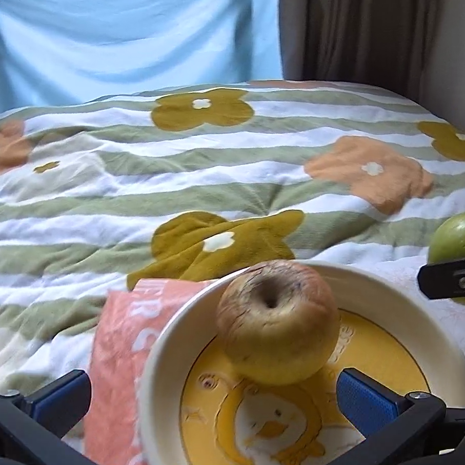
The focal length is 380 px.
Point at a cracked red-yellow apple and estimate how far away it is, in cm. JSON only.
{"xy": [276, 315], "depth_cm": 19.4}
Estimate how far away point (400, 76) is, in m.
1.194
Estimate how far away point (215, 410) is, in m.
0.220
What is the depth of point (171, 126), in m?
0.868
